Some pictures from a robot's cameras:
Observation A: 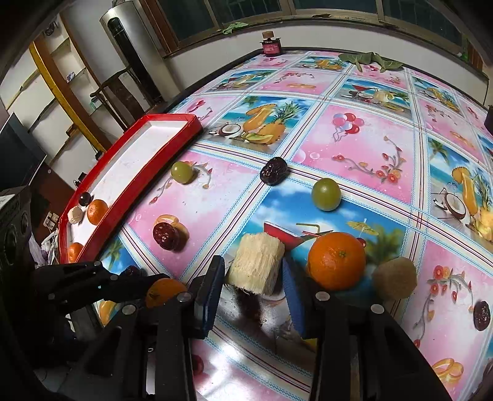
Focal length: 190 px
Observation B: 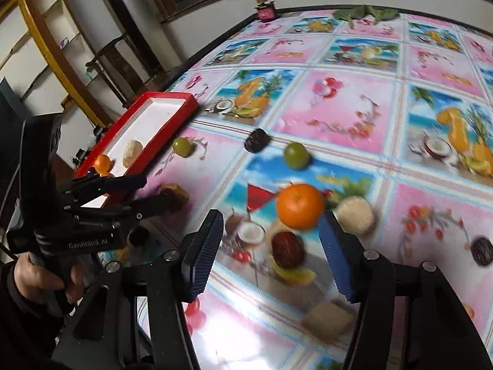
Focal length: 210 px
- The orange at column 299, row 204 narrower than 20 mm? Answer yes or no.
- no
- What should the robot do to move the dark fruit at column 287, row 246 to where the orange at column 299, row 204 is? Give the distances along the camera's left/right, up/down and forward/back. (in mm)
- right by 8 mm, up by 30 mm and forward by 5 mm
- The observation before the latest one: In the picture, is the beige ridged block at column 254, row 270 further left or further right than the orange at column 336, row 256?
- left
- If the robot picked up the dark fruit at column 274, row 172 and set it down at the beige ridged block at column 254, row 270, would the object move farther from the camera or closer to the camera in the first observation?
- closer
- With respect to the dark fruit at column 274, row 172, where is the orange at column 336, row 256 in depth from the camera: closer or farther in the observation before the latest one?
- closer
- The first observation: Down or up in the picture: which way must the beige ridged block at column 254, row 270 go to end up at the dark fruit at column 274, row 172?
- up
